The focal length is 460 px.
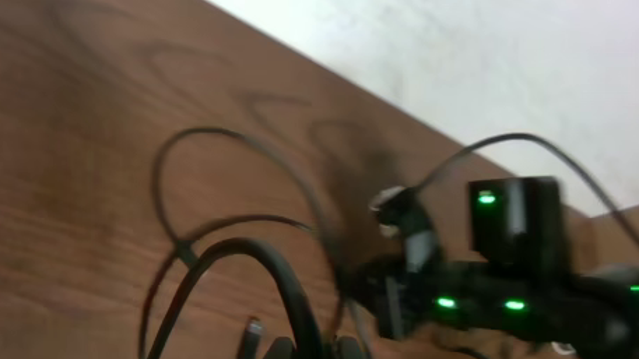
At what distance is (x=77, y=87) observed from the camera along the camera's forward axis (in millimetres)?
389

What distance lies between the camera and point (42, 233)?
1.095 feet

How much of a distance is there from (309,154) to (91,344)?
0.30 meters

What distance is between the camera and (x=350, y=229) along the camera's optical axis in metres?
0.54

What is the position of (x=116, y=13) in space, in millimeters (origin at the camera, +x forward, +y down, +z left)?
(436, -158, 193)

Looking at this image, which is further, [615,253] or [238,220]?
[615,253]

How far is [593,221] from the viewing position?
103.2cm

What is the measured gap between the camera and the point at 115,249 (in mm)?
363

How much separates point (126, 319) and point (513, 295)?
0.992 feet

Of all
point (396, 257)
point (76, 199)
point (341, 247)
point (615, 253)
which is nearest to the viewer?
point (76, 199)

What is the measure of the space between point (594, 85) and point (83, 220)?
2.125 feet

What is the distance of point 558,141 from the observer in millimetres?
761

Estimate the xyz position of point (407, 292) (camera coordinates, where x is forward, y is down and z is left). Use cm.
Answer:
(40.4, 10.2, -7.9)

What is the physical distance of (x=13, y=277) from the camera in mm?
313

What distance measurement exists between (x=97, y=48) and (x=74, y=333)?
0.25 meters

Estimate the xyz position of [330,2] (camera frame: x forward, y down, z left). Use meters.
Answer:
(0.516, -0.197, -0.012)

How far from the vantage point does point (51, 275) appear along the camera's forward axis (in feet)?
1.08

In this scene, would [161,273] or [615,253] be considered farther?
[615,253]

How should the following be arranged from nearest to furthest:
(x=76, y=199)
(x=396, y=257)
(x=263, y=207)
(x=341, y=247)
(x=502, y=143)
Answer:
(x=76, y=199) → (x=396, y=257) → (x=263, y=207) → (x=341, y=247) → (x=502, y=143)

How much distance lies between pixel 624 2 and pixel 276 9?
38.2 cm

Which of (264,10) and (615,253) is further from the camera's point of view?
(615,253)

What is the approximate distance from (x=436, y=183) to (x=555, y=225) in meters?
0.35

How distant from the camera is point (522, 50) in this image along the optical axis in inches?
22.64
